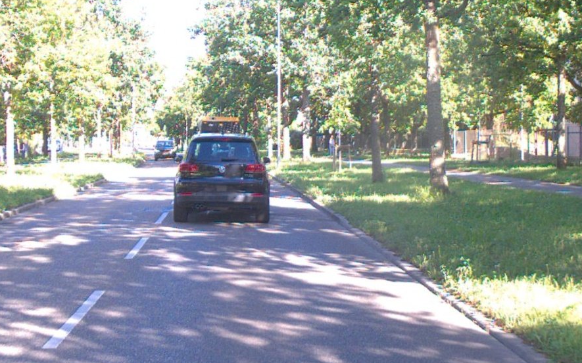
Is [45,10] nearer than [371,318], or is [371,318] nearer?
[371,318]

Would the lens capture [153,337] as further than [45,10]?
No

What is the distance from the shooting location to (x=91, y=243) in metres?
16.1

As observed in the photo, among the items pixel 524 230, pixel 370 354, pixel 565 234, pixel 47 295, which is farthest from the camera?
pixel 524 230

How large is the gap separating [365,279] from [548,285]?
259 cm

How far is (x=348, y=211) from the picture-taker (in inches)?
838

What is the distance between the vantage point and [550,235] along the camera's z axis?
15.1 metres

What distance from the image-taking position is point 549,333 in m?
8.01

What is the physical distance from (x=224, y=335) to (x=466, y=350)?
1856 mm

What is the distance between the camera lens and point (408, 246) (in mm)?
14500

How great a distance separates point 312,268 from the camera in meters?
13.0

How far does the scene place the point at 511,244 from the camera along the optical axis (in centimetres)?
1442

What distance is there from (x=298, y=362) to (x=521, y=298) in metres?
2.87

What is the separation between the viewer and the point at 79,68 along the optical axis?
40.1 m

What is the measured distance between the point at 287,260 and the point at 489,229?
13.2 ft

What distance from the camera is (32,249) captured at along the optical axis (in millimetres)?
15491

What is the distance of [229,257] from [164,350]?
6180mm

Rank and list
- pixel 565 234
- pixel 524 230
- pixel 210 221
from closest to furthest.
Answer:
1. pixel 565 234
2. pixel 524 230
3. pixel 210 221

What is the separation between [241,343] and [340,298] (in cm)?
255

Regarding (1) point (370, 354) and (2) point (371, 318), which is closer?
(1) point (370, 354)

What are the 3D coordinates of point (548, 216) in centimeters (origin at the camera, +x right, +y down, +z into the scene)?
(449, 58, 1869)

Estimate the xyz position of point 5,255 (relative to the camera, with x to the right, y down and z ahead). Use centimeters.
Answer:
(-398, 99, 1475)

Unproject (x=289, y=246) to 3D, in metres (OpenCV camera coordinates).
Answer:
(-0.03, 0.91, 15.66)
